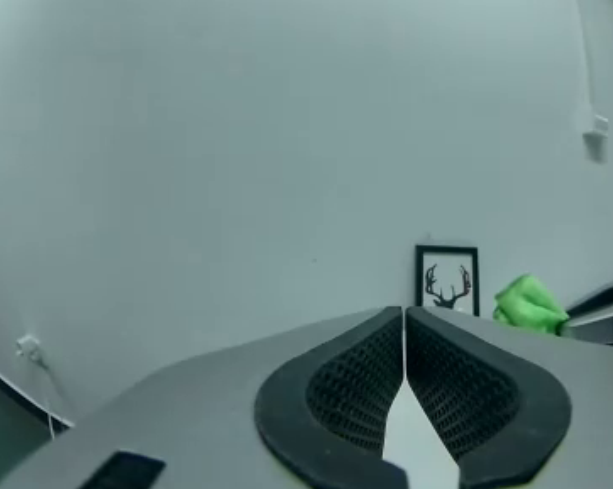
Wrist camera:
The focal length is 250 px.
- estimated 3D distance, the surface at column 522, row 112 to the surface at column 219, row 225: 772 mm
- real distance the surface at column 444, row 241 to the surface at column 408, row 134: 256 mm
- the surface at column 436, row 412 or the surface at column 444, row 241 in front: the surface at column 436, row 412
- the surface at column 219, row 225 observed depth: 568 mm
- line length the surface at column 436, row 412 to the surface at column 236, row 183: 534 mm
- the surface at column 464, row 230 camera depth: 507 mm
